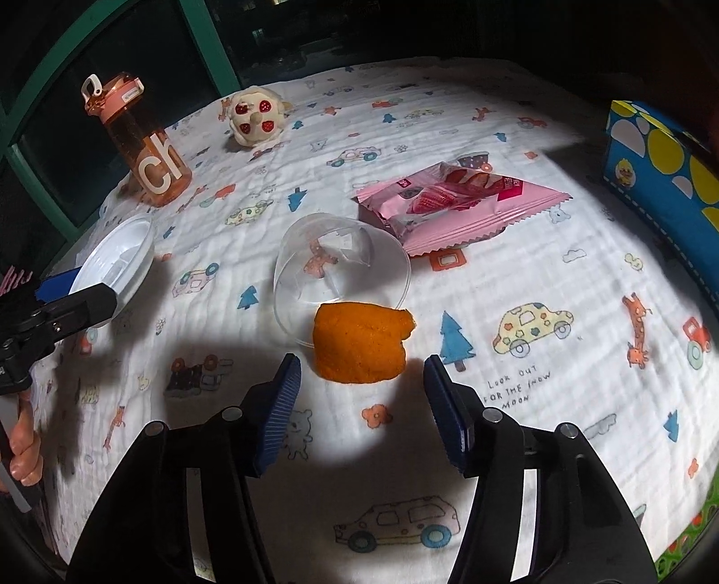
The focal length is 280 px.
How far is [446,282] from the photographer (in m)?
0.151

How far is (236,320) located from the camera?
166 millimetres

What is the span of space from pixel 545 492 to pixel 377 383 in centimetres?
9.2

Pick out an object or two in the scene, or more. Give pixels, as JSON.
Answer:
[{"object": "pink snack wrapper", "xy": [450, 202]}, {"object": "clear plastic cup", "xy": [333, 265]}, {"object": "lid", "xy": [117, 256]}]

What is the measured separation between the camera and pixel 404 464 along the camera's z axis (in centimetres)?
10.4

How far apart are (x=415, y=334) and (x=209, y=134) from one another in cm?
55.2

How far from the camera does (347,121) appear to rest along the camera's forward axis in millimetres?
308

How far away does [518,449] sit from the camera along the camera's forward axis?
0.184 feet

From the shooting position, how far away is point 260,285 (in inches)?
7.01

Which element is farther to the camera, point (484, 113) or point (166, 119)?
point (166, 119)

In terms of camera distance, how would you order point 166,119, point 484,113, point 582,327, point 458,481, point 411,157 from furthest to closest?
point 166,119, point 484,113, point 411,157, point 582,327, point 458,481

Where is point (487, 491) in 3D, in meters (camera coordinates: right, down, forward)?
(0.028, 0.045, 0.045)

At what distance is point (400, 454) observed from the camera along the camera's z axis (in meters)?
0.107

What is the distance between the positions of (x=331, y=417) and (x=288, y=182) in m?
0.215

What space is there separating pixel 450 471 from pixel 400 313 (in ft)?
0.254

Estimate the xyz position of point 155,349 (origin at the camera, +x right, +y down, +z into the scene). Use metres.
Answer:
(-0.162, 0.046, 0.169)

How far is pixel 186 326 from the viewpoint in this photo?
174 mm
